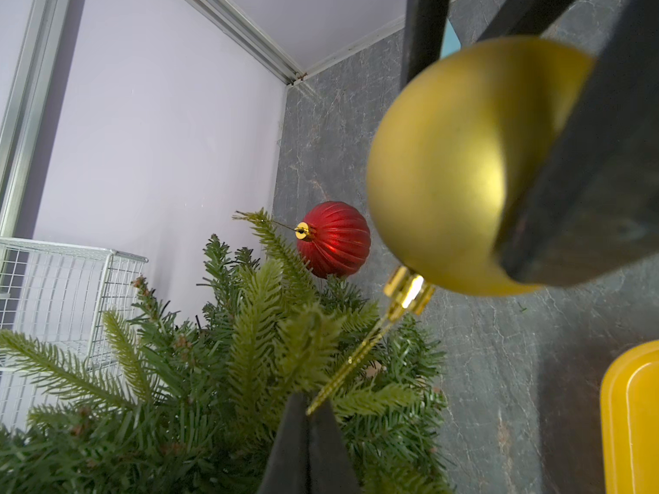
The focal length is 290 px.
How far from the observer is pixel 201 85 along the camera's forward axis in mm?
513

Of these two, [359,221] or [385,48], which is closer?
[359,221]

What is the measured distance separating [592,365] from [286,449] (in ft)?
1.11

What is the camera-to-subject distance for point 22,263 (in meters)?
0.31

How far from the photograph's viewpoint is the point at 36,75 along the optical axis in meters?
0.32

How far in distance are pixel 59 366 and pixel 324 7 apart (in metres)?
0.59

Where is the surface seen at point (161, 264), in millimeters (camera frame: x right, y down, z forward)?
(-282, 27, 461)

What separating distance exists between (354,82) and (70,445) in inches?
22.33

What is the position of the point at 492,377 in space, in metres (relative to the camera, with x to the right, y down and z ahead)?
(0.172, 0.132, 0.334)

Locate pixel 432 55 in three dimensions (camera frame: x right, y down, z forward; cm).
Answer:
(2.6, -4.6, 7.8)

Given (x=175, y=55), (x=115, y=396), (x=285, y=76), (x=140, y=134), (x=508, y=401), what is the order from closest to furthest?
(x=115, y=396) < (x=508, y=401) < (x=140, y=134) < (x=175, y=55) < (x=285, y=76)

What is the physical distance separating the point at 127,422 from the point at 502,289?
0.15 meters

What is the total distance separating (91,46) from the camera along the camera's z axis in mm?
379

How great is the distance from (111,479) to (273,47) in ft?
2.26

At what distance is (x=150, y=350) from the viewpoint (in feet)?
0.53

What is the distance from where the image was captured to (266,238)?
0.580 ft

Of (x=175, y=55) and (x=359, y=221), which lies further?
(x=175, y=55)

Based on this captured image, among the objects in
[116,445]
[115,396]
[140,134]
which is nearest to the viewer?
[116,445]

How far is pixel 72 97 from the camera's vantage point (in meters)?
0.36

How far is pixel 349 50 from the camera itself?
0.55 metres

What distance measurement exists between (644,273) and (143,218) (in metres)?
0.59

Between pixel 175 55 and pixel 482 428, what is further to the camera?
pixel 175 55

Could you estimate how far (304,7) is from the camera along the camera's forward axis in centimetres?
51.2
